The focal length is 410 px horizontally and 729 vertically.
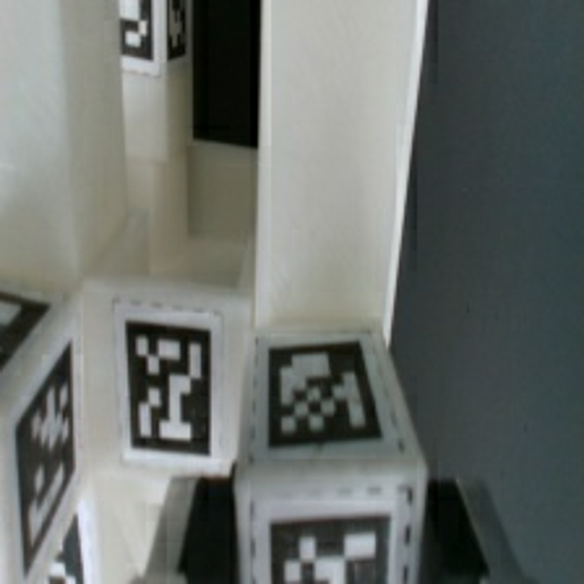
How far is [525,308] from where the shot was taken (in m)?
0.204

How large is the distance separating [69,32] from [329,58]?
5.4cm

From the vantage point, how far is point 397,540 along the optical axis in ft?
0.211

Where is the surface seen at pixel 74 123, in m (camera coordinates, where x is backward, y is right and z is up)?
(-0.090, -0.048, 0.020)

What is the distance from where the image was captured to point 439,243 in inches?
7.76

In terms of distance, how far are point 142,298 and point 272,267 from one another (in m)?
0.031

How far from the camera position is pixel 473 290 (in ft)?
0.662

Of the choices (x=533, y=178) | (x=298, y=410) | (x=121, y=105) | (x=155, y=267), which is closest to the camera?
(x=298, y=410)

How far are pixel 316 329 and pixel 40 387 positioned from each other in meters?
0.056

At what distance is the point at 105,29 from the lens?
101 mm

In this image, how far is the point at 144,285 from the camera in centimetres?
9.7

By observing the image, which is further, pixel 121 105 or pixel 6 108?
pixel 121 105

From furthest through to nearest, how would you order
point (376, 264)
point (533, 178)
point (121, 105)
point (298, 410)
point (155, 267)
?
point (533, 178) > point (155, 267) > point (121, 105) > point (376, 264) > point (298, 410)

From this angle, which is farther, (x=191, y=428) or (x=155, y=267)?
(x=155, y=267)

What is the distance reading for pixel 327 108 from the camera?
3.36 inches

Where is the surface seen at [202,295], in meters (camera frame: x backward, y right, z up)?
(-0.095, -0.022, -0.001)

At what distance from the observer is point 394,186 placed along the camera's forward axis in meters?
0.089

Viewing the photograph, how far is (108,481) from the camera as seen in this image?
0.104 meters

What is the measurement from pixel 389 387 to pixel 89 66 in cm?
7.8

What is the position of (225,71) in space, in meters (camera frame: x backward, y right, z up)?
(-0.181, -0.031, 0.053)

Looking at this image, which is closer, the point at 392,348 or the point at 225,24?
the point at 225,24

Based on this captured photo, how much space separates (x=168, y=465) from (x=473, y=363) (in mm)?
161
